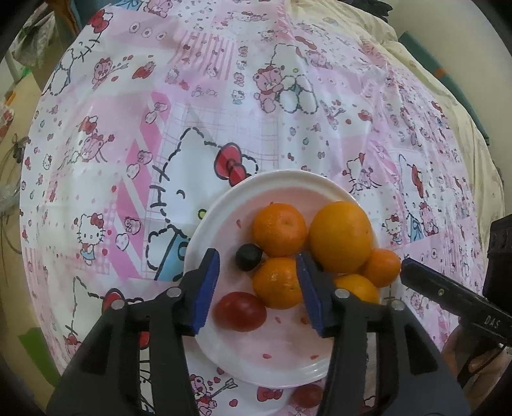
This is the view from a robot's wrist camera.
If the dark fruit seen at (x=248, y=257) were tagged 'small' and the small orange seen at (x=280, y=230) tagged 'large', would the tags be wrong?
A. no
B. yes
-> A. no
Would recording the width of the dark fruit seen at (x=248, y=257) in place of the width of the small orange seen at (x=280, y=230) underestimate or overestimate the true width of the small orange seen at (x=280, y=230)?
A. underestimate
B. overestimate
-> A. underestimate
